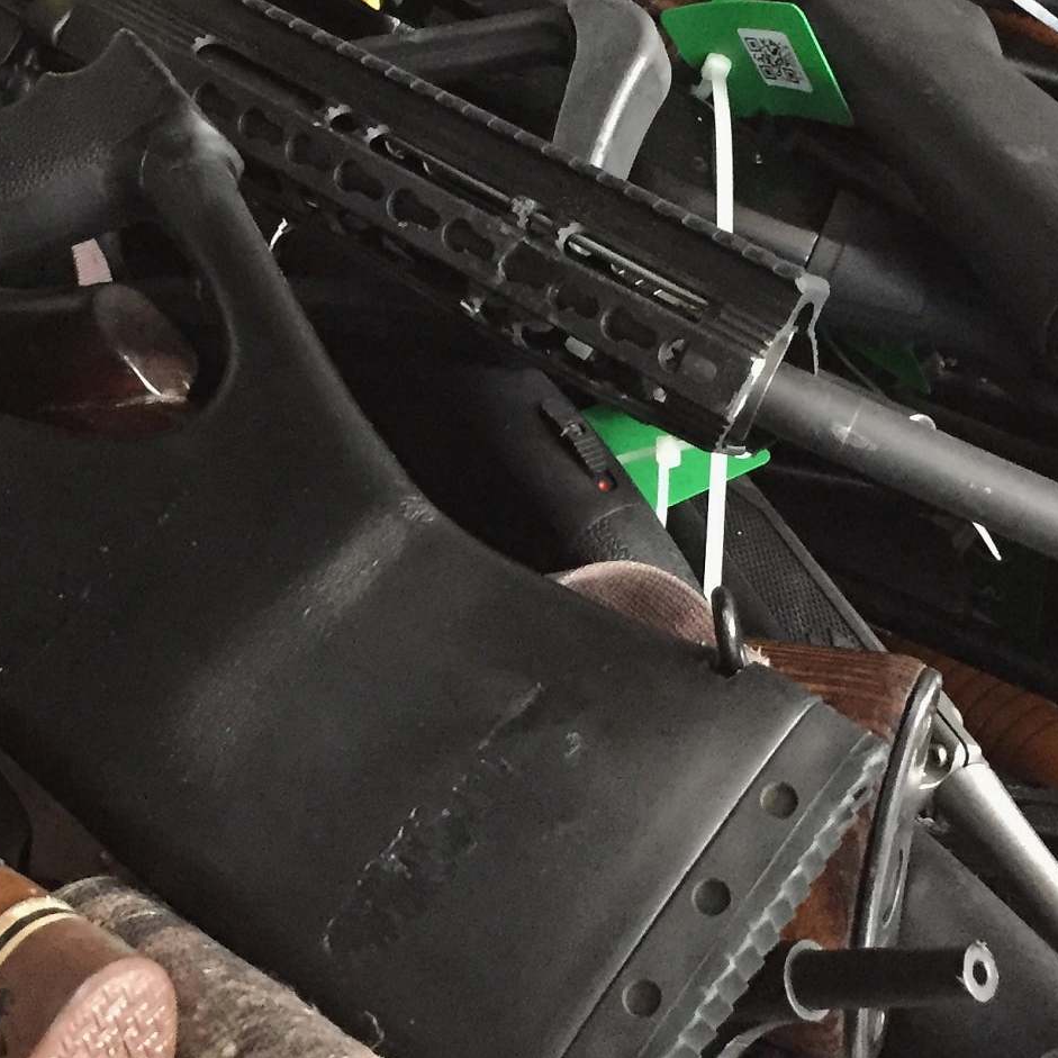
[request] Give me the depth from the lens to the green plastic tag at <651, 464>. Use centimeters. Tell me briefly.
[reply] 112.7 cm, roughly.
